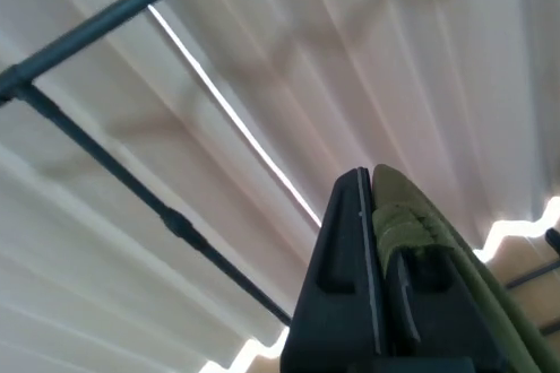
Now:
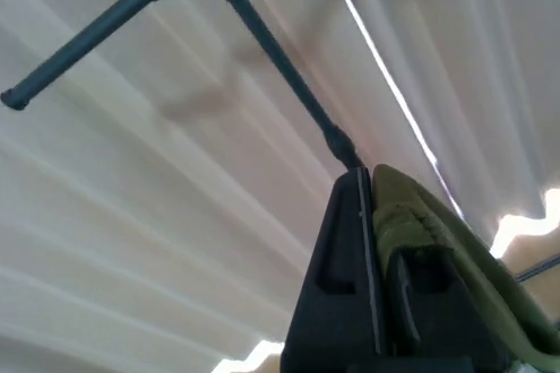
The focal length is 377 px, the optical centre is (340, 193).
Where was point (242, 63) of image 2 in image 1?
[116, 134]
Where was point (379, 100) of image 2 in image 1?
[257, 167]
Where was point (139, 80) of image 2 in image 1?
[17, 142]
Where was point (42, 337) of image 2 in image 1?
out of view
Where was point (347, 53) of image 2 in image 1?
[220, 128]
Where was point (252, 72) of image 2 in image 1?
[127, 142]
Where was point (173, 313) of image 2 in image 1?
[74, 342]
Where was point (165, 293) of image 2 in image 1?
[64, 324]
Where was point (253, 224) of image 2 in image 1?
[149, 265]
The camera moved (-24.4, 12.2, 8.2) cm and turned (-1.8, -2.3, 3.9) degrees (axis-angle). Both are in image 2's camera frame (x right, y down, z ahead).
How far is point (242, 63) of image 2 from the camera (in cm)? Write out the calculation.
Same point in image 1: (116, 134)
Lens distortion: small
Without the rotation = (116, 134) rotated by (1.8, 2.3, -3.9) degrees = (131, 138)
Shift in x = 131 - 242 = -111 px
Pixels from centre = 131 - 340 = -209 px
Depth = (focal length * move right - pixels from centre * move ahead) / shift = (377 * (-24.4) - (-209) * 8.2) / (-111) = (-9198.8 - (-1713.8)) / (-111) = -7485 / (-111) = 67.4 cm
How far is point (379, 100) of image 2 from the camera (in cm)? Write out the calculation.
Same point in image 1: (257, 167)
Lens distortion: small
Without the rotation = (257, 167) rotated by (1.8, 2.3, -3.9) degrees = (271, 161)
Shift in x = 271 - 379 = -108 px
Pixels from centre = 271 - 340 = -69 px
Depth = (focal length * move right - pixels from centre * move ahead) / shift = (377 * (-24.4) - (-69) * 8.2) / (-108) = (-9198.8 - (-565.8)) / (-108) = -8633 / (-108) = 79.9 cm
